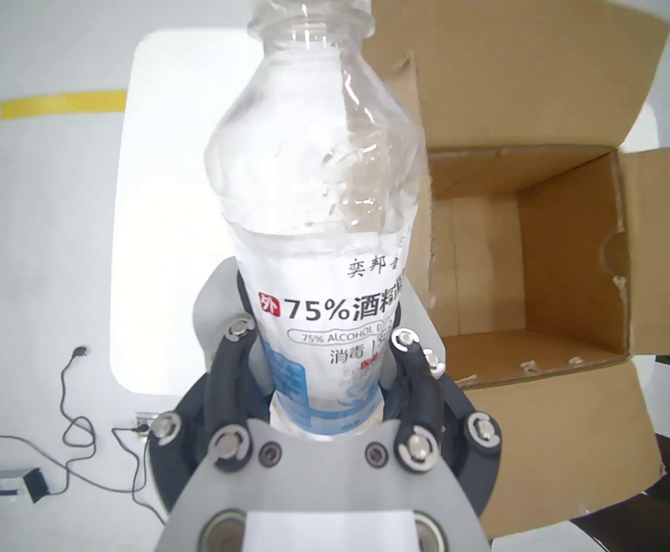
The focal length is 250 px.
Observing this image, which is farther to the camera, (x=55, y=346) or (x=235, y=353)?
(x=55, y=346)

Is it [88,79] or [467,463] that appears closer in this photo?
[467,463]

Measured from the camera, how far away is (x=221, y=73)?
15.19 inches

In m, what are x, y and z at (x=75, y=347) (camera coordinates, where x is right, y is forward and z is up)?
(-1.017, 0.951, -0.275)

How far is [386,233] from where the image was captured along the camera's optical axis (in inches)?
2.88

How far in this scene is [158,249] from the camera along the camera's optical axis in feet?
1.257

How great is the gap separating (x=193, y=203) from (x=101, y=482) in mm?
1344

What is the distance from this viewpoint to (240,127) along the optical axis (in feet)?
0.209

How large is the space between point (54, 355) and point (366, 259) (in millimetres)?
1459

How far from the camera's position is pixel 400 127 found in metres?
0.066

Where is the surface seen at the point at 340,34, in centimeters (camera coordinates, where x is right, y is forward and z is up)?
(0.4, 6.0, 6.2)

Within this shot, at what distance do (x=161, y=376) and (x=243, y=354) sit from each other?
0.393 metres

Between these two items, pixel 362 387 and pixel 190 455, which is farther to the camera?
pixel 362 387

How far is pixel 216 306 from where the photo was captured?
105 mm

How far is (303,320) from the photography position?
0.081 meters

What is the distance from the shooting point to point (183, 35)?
382 mm

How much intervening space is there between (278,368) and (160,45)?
572 mm
